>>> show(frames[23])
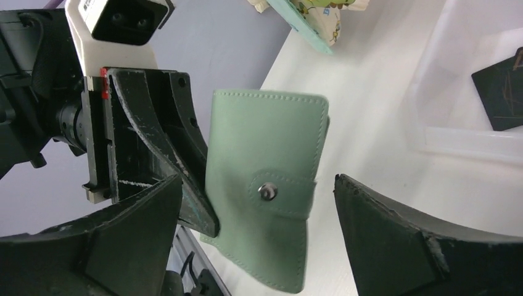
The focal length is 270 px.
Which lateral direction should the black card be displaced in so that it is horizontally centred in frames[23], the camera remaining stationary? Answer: left
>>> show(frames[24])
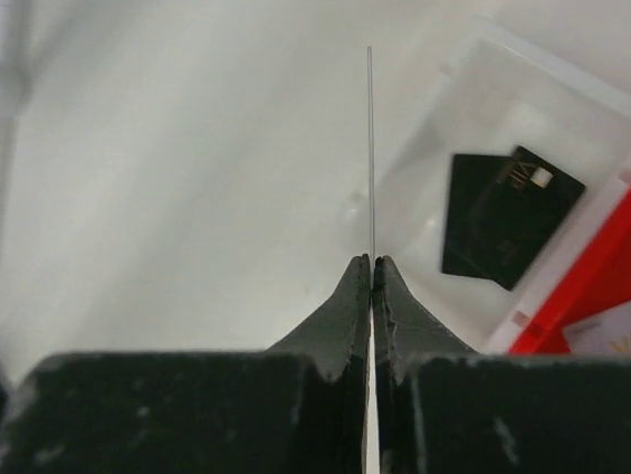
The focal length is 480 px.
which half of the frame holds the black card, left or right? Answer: right
